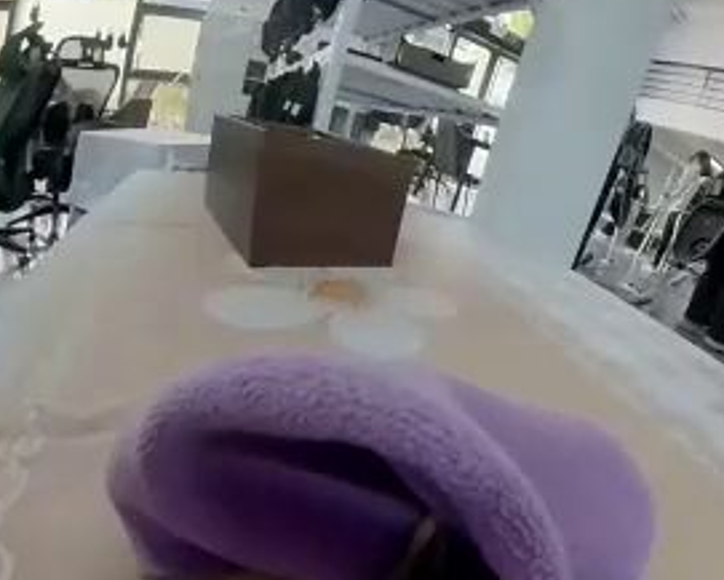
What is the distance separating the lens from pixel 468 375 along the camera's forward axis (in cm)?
22.0

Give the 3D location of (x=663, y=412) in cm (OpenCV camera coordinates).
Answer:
(19.3, 7.7, 20.5)

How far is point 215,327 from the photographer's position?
0.233m

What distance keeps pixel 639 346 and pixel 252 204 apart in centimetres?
35.0

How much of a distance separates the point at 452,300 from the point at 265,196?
6.39 inches

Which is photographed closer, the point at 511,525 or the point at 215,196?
the point at 511,525

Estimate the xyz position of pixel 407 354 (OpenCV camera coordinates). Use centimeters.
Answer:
(2.5, 3.6, 23.3)

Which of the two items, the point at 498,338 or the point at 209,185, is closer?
the point at 498,338

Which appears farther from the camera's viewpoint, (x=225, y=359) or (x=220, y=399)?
(x=225, y=359)

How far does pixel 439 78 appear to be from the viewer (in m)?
0.989

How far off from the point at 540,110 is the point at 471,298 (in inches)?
31.13

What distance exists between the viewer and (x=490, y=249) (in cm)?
53.7

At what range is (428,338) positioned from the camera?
0.258 m

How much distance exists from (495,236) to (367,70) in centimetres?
58.6

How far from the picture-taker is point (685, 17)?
4.505m

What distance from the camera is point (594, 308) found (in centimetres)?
39.3

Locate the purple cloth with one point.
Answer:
[370, 482]

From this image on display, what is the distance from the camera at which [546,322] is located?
32.3 centimetres
